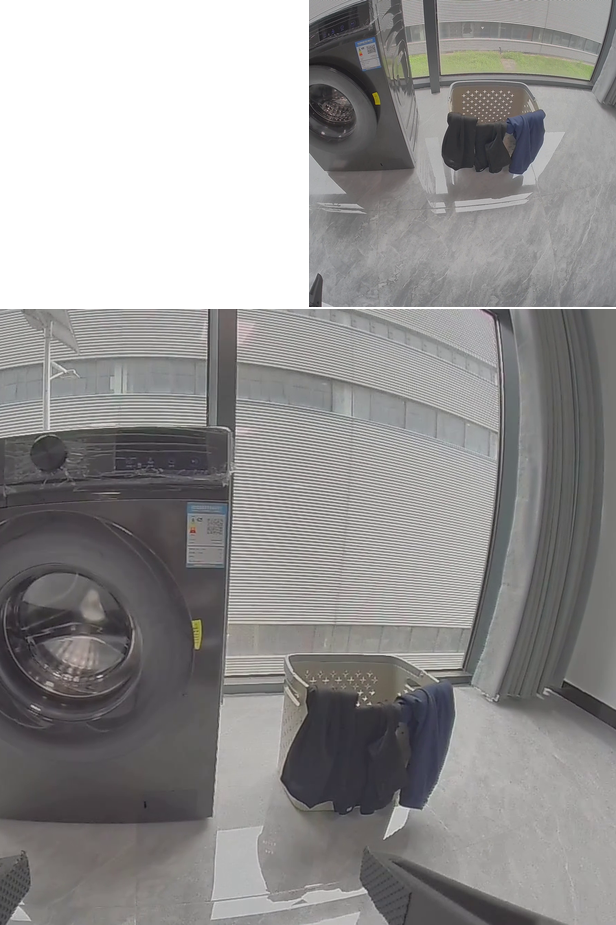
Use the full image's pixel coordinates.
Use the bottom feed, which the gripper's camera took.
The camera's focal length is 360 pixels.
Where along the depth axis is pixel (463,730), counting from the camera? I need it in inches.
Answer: 57.0 inches
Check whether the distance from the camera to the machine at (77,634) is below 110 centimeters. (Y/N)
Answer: Y
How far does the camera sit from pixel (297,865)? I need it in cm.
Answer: 67.3 centimeters
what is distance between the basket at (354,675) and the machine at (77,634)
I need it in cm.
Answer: 75.6 centimeters
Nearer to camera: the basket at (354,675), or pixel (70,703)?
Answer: pixel (70,703)
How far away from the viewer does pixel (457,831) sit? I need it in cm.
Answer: 86.4 centimeters
